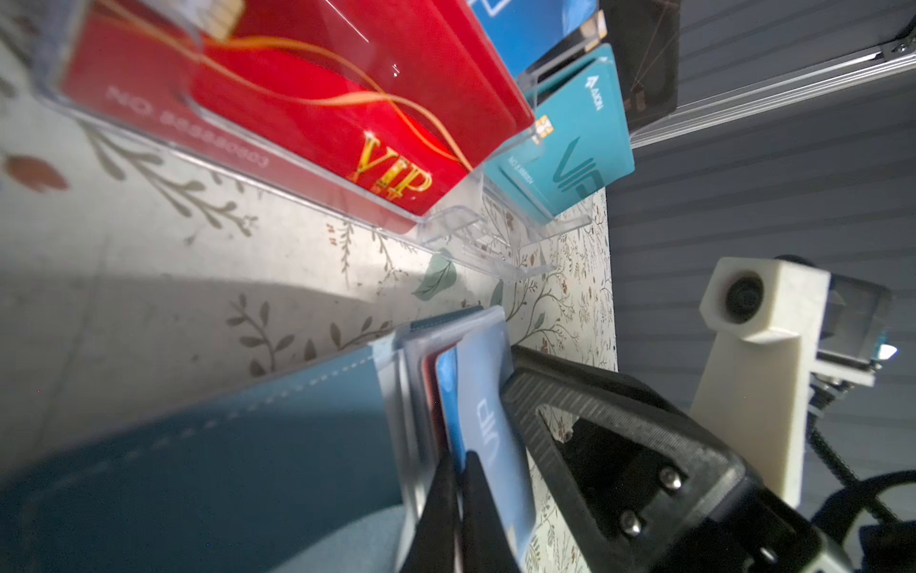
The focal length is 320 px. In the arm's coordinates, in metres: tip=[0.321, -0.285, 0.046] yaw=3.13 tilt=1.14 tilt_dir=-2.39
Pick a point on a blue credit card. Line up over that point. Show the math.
Blue credit card: pixel (472, 366)
Going straight down, the gripper lands at: (419, 465)
Gap right in the image ≈ 0.021 m
Gap up in the image ≈ 0.028 m
Image right, in the arm's axes = (cos(yaw), sin(yaw)) = (cos(3.13), sin(3.13)) = (-1.000, 0.012)
Image up, in the arm's axes = (-sin(yaw), cos(yaw)) = (-0.012, -1.000)
Move = gap right · image right + gap up · image up = 0.021 · (-1.000, 0.012) + 0.028 · (-0.012, -1.000) = (-0.021, -0.028) m
New position = tip + move = (0.321, -0.285) + (-0.021, -0.028) = (0.300, -0.313) m
Distance to move = √((-0.021)² + (-0.028)²) = 0.035 m
Lined up before moving (within 0.02 m)? 0.035 ≥ 0.02, so no
